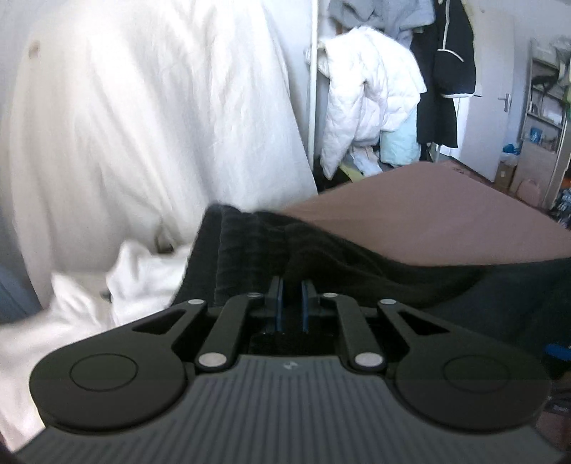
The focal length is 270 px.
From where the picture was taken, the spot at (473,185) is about 61.1 cm away.
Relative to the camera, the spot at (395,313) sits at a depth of 8.6 cm.
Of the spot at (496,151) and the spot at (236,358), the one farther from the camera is the spot at (496,151).
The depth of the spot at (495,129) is 213.5 cm.
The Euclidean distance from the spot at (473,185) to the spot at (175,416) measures 80.0 cm.
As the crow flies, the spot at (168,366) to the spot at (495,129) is 330.7 cm.
